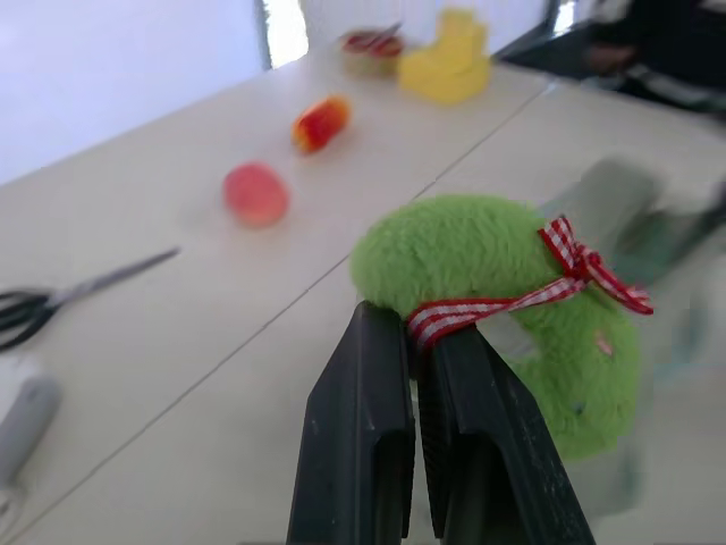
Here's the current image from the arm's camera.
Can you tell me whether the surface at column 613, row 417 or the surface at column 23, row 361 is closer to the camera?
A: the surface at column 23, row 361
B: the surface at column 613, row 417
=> B
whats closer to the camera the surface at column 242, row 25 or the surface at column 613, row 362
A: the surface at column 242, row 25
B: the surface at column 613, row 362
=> B
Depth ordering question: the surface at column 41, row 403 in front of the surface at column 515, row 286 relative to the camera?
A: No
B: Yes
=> A
